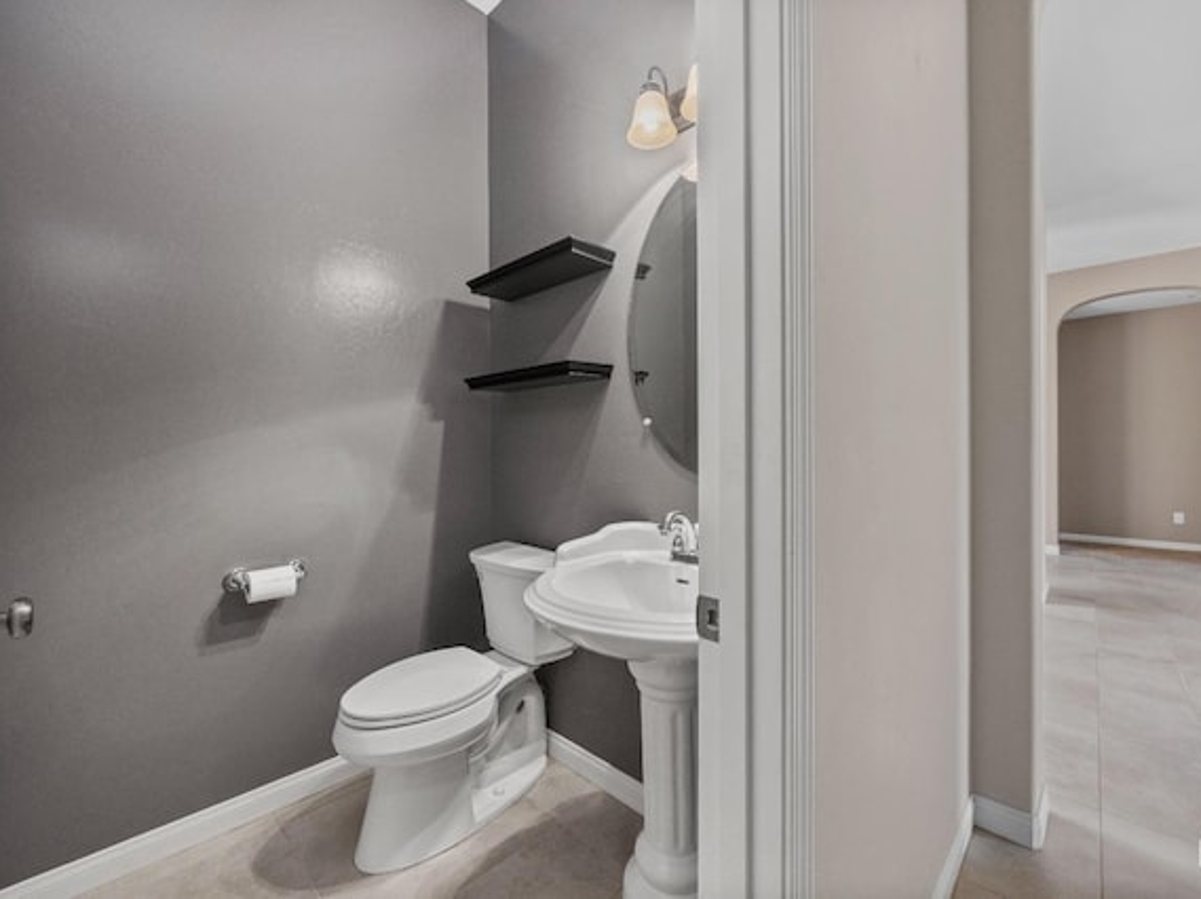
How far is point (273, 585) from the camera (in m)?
1.62
